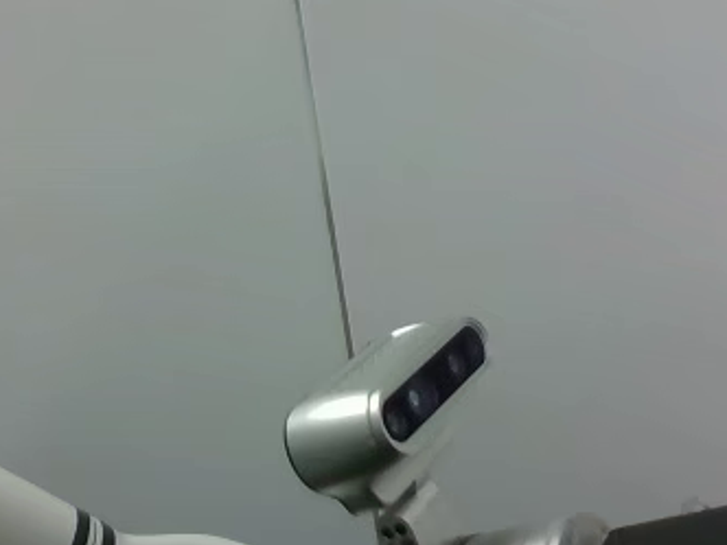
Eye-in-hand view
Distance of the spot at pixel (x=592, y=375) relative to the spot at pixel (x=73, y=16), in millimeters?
379 mm
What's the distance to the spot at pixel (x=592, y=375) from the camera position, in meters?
0.821 m
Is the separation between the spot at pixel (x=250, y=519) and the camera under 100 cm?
yep
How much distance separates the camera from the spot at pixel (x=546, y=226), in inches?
32.5 in
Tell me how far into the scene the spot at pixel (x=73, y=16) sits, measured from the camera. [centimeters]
78.8 cm
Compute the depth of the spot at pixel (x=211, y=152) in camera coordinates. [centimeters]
79.3 cm
